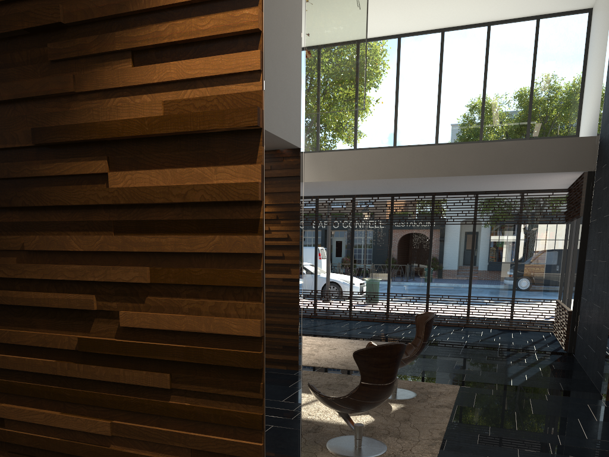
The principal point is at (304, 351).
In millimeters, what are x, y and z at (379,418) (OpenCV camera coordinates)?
(708, 633, 4861)

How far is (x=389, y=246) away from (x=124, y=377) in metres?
10.2

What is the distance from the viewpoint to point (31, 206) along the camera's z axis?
1.70m

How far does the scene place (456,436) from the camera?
14.6 ft

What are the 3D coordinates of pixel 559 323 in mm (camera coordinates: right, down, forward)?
(4617, -512, 9268)

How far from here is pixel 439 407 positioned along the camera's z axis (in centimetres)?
525

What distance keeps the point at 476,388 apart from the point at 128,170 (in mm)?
5267

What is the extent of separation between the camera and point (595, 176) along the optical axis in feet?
24.7

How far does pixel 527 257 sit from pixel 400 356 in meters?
7.89

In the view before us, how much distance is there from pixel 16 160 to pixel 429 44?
427 inches

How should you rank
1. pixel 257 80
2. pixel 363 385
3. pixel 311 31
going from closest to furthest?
pixel 257 80, pixel 311 31, pixel 363 385

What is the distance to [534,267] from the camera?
34.0 feet

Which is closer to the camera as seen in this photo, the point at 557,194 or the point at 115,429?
the point at 115,429

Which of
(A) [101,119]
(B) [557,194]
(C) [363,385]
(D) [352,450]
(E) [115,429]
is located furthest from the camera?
(B) [557,194]

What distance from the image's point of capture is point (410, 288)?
11.3m

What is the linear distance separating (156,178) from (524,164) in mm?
8004

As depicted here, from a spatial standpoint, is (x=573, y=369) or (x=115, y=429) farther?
(x=573, y=369)

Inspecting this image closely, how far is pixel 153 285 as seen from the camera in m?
1.58

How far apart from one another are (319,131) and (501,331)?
5876 mm

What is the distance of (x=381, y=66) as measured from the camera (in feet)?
35.2

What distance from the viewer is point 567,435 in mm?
4487

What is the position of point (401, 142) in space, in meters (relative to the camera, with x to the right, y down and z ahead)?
(2.06, -4.43, 10.85)

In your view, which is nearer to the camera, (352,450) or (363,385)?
(363,385)
